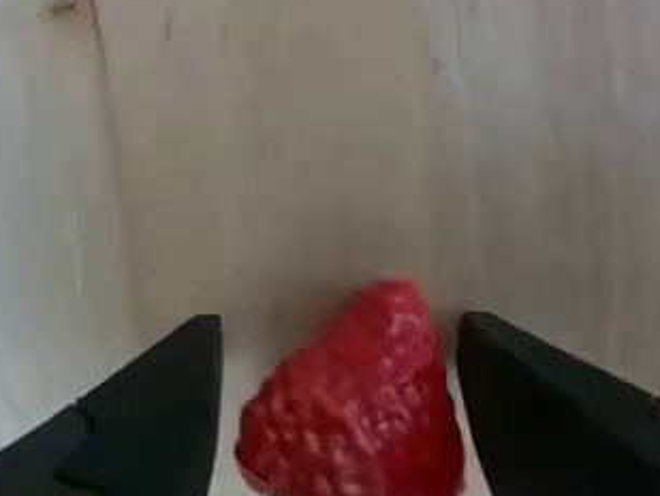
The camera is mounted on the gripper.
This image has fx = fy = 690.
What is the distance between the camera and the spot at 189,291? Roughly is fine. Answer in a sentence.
In this image, the depth of the spot at 189,291 is roughly 0.11 m.
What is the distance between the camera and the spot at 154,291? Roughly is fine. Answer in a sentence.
In this image, the depth of the spot at 154,291 is roughly 0.11 m.
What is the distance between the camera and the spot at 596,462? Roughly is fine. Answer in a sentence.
In this image, the depth of the spot at 596,462 is roughly 0.07 m.
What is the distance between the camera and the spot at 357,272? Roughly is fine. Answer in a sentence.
In this image, the depth of the spot at 357,272 is roughly 0.11 m.
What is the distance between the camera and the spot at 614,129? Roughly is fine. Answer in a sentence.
In this image, the depth of the spot at 614,129 is roughly 0.10 m.
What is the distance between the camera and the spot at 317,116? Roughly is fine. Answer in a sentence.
In this image, the depth of the spot at 317,116 is roughly 0.10 m.
